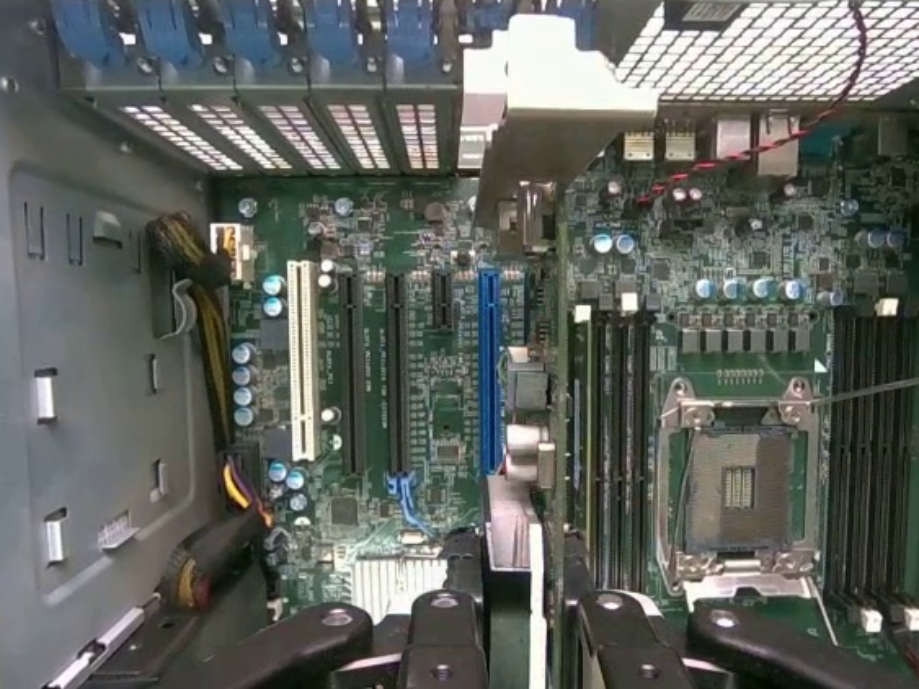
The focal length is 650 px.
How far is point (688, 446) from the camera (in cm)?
29.5
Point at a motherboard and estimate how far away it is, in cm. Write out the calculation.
Position in the image: (686, 317)
Opposite edges: (237, 409), (916, 404)
Span in the image = √((916 − 237)² + (409 − 404)²) = 679 px
Actual span ≈ 31.1 cm
Distance = focal length × actual span ÷ span in the image = 650 × 31.1 ÷ 679 = 29.8 cm
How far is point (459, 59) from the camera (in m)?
0.176
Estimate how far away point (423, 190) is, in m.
0.285
